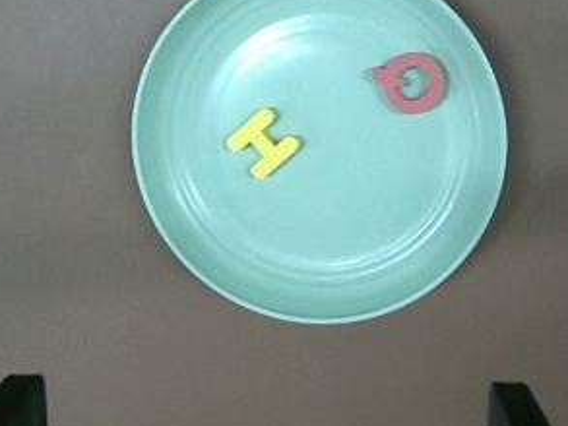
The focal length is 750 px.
[request] Give the 3D distance separating pixel (464, 293) and pixel (518, 397). (in centimeters)
[reply] ~29.3 centimetres
[request] Give the 3D distance separating pixel (479, 107) and pixel (233, 107). (in centimeters)
[reply] ~13.4 centimetres
[request] Give the 3D distance separating pixel (297, 167) and pixel (51, 403). (in centimeters)
[reply] ~22.4 centimetres
[request] Could you check if pixel (233, 107) is closer to the camera than 70 centimetres? (yes/no)
[reply] yes
[request] Report the depth value at pixel (479, 107). (in centimeters)
[reply] ~38.3 centimetres
